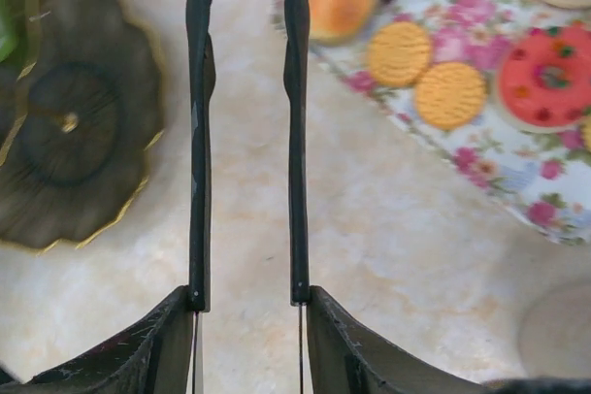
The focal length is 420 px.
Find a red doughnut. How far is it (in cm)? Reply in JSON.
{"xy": [554, 75], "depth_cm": 27.0}
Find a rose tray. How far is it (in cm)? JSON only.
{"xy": [566, 193], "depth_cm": 28.8}
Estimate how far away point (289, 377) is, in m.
0.339
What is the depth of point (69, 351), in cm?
39.9
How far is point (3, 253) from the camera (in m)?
0.426
